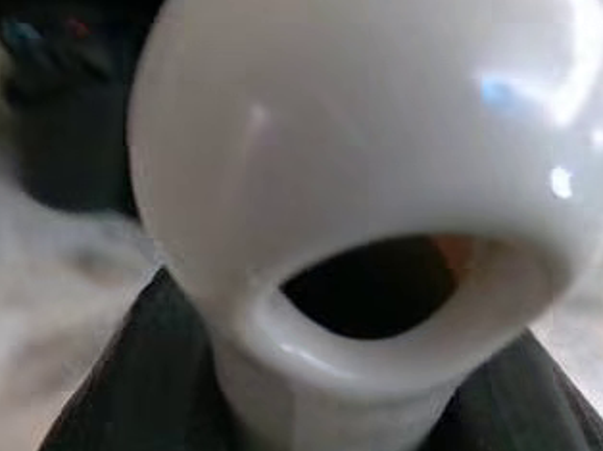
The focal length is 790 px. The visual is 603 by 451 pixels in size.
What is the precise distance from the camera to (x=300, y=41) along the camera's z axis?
0.179 ft

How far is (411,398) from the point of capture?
6.1 centimetres

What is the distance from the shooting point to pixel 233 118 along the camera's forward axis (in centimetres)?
5.7

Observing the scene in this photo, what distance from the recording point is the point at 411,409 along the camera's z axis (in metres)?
0.062

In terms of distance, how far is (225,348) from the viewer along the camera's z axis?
0.061 metres

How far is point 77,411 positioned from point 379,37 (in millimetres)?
41

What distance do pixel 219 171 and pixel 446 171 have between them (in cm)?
1.7

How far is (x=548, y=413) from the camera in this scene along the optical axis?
0.067 metres

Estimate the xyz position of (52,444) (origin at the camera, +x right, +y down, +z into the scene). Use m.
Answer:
(-0.021, 0.019, 0.065)

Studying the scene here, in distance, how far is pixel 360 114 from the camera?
54 mm

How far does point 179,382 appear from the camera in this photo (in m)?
0.067

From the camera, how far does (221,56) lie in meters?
0.057

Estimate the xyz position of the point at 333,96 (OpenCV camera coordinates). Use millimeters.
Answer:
(2, -9, 54)

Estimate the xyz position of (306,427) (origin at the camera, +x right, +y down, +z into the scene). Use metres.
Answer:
(0.000, 0.016, 0.063)

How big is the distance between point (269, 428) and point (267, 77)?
0.029 meters

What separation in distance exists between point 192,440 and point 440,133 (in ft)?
0.103

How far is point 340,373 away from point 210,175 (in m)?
0.018
